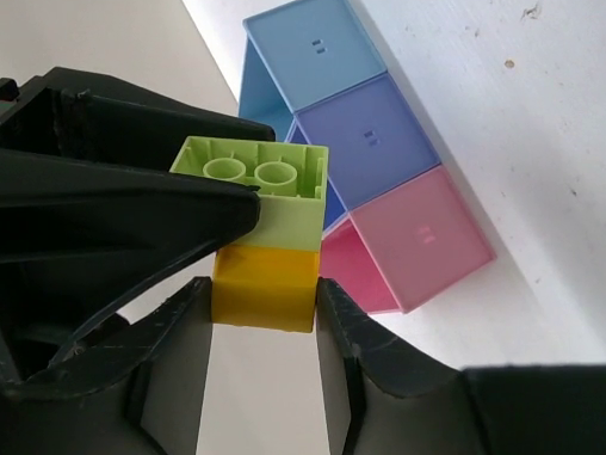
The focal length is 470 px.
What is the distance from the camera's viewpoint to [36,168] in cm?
12.1

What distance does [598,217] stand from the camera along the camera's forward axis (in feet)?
0.743

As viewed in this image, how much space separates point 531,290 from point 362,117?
0.507ft

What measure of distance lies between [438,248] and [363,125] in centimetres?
9.5

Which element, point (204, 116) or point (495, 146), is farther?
point (495, 146)

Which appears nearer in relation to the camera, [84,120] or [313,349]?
[84,120]

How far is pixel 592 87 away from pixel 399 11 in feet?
0.429

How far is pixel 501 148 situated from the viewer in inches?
10.38

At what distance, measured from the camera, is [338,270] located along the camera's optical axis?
18.14 inches

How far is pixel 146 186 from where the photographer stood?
0.122 m

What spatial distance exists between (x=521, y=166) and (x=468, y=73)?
0.058m

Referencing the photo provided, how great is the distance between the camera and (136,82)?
71.1 centimetres

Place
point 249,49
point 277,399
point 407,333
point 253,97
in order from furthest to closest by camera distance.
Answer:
point 277,399 → point 407,333 → point 253,97 → point 249,49

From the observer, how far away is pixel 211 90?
2.400 ft

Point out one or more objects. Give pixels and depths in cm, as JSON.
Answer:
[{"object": "lime brick", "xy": [279, 195], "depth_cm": 13.8}]

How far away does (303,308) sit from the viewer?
139 mm

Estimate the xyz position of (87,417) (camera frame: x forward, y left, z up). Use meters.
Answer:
(0.052, 0.025, -0.022)

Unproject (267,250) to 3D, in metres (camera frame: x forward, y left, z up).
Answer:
(0.142, 0.011, -0.007)
